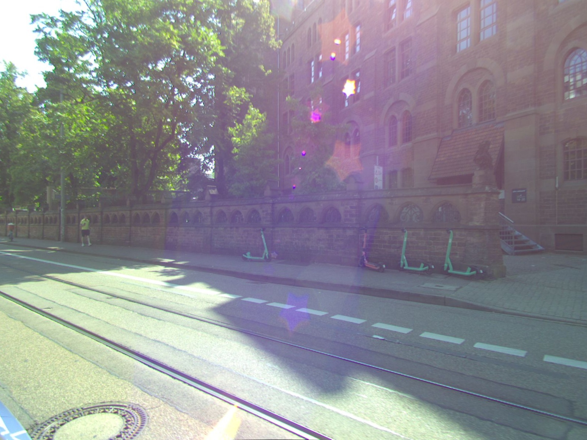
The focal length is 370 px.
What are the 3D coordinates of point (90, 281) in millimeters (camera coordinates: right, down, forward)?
(-5268, 1555, 9299)

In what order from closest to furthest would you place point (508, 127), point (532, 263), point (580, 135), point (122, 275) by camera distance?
1. point (122, 275)
2. point (532, 263)
3. point (580, 135)
4. point (508, 127)

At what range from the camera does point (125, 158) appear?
2067 cm

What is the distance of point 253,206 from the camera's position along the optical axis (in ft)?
45.8

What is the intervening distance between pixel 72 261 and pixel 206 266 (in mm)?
6915

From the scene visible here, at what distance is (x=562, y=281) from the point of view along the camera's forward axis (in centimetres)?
872

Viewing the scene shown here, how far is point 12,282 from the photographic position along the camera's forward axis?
9.24m

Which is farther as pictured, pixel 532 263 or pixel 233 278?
pixel 532 263

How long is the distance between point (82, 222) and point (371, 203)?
18.2 m

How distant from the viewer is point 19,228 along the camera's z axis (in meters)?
32.1

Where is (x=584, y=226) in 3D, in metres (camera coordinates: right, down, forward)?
(11.08, 0.25, 14.42)

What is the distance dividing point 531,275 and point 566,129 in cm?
917

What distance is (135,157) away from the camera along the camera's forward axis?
21262 millimetres

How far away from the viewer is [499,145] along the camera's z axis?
16.9m

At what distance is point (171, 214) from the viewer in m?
17.6

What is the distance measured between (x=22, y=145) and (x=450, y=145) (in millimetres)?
44926

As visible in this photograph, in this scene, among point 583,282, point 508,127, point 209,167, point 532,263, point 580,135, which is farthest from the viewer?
point 209,167

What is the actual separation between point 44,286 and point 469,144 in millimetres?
18336

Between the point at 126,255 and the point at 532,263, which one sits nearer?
the point at 532,263

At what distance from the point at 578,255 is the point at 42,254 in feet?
79.3

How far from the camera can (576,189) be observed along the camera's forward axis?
14.7 m

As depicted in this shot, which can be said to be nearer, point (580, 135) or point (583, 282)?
point (583, 282)

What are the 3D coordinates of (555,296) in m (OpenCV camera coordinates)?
(5.14, 1.46, 7.41)
